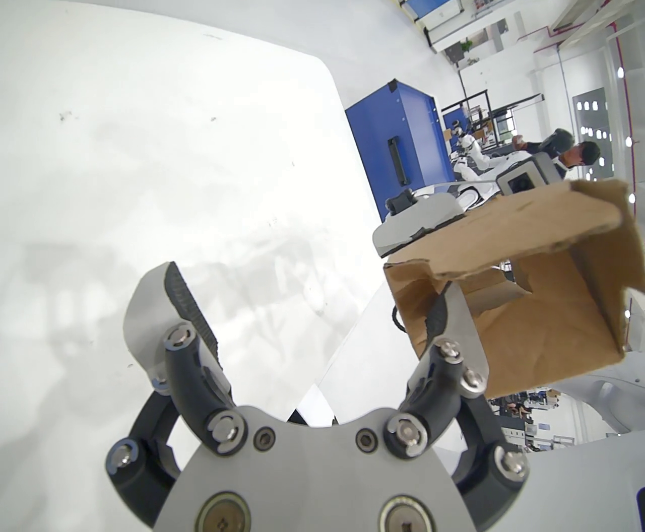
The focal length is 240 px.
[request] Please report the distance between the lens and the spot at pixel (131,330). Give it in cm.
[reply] ~7.8 cm
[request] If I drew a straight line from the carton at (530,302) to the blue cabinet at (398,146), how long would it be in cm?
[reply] ~69.0 cm
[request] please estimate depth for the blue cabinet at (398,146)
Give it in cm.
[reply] ~66.8 cm
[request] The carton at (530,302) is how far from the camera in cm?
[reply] ~10.1 cm
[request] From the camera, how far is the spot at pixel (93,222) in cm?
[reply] ~22.4 cm
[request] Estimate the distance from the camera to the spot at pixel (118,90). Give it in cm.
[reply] ~24.9 cm
